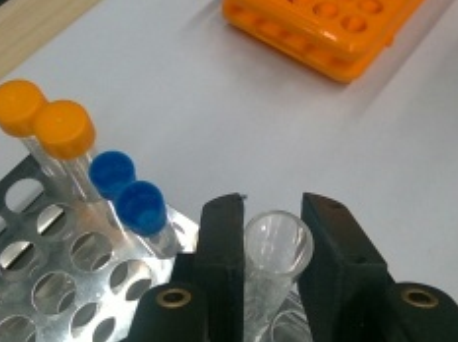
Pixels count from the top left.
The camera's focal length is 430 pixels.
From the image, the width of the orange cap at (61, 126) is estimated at 23 mm.
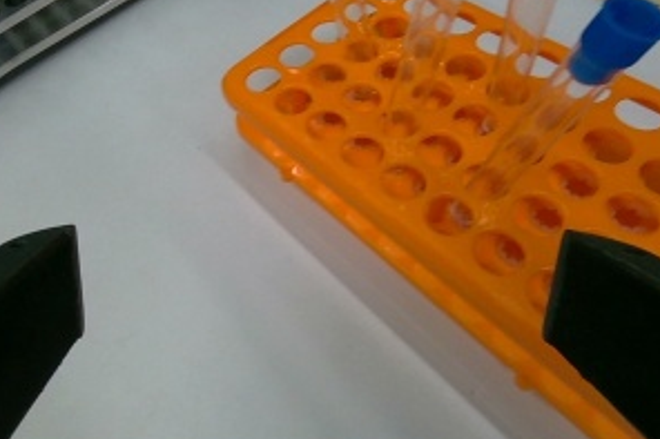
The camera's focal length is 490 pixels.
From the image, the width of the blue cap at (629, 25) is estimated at 15 mm.
